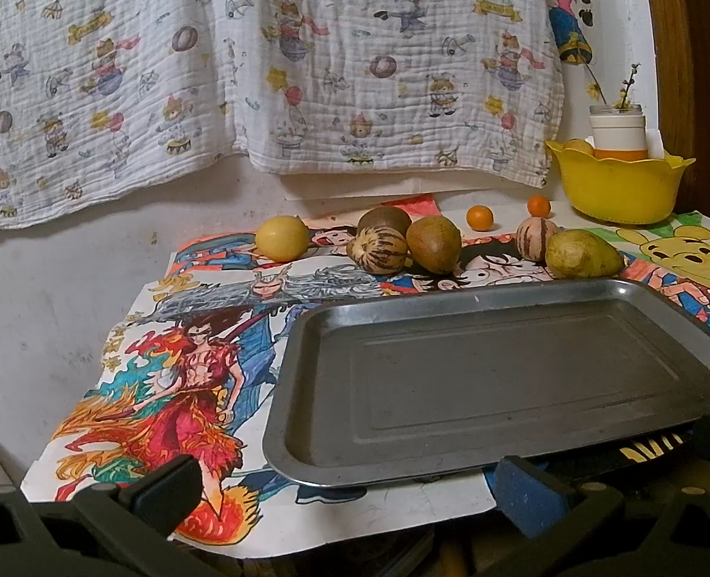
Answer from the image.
Can you tell if the yellow bowl located at column 618, row 185 is more than 0.89 meters away from the camera? Answer: No.
Can you tell if the green pear located at column 583, row 253 is more than 0.5 meters away from the camera? Answer: No.
Can you tell if the white jar located at column 618, row 135 is more than 1.1 meters away from the camera? Answer: No.
Can you tell if the brown fruit located at column 434, row 244 is more than 0.84 meters away from the camera? Answer: No.
Can you tell if the metal tray located at column 504, row 376 is more than 0.5 meters away from the camera? Answer: No.
Can you tell if the printed cloth located at column 245, row 62 is more than 0.76 meters away from the camera? Answer: No.
How far is the striped melon-like fruit located at column 378, row 249 from the brown fruit located at column 434, row 244? I need it in metres. Just the number. Answer: 0.055
How far does the striped melon-like fruit located at column 378, row 249 lie from the point of view of this shot? I need it in metres. Just the number. Answer: 0.445
